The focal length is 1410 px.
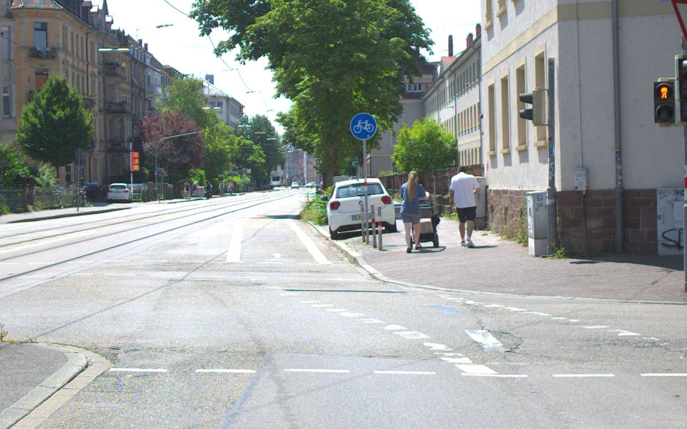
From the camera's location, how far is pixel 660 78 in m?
22.8

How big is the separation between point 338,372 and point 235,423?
227 centimetres

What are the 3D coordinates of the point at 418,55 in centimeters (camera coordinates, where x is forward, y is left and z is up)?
(5864, -310, 657)

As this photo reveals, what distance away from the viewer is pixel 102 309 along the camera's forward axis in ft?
54.1

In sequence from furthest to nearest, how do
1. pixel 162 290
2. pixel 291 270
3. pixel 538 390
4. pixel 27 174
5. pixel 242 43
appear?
pixel 27 174 → pixel 242 43 → pixel 291 270 → pixel 162 290 → pixel 538 390

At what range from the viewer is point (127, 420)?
29.7 ft

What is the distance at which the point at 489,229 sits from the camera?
3441cm

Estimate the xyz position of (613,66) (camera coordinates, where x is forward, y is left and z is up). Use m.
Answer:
(23.02, -4.39, 2.39)

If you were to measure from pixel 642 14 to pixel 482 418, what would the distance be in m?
14.9

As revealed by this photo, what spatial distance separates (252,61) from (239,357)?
55.2m

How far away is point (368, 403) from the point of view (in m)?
9.85

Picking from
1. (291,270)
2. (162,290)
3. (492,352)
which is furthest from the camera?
(291,270)

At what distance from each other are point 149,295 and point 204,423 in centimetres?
983

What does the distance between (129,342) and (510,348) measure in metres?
3.49

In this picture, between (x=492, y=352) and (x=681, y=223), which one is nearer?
(x=492, y=352)

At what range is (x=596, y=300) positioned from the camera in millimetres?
18371

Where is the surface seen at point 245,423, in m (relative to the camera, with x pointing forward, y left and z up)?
(8.98, 0.62, -1.32)

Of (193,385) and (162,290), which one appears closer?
(193,385)

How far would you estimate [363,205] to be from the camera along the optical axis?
35.5 meters

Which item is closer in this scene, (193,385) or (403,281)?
(193,385)

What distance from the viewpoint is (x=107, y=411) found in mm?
9454

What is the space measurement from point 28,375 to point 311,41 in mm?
42028

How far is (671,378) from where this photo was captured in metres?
11.1
